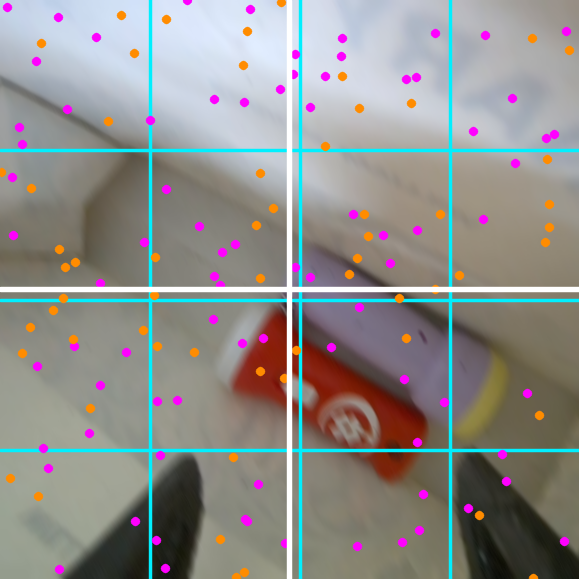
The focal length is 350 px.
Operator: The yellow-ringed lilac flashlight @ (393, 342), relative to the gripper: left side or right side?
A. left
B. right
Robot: B. right
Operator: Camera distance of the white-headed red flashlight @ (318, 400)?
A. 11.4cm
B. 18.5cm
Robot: B. 18.5cm
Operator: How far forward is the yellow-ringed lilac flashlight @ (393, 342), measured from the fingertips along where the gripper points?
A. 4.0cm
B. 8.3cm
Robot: B. 8.3cm
